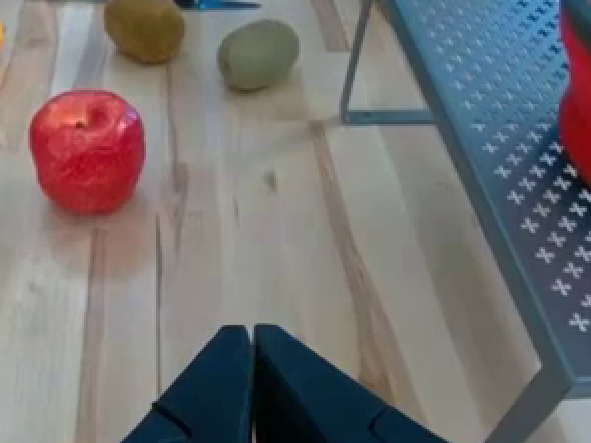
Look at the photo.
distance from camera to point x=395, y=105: 55.6 cm
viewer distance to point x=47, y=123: 39.2 cm
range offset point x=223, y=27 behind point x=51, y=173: 22.1 cm
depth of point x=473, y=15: 39.3 cm
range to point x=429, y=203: 48.0 cm
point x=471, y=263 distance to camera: 44.5 cm
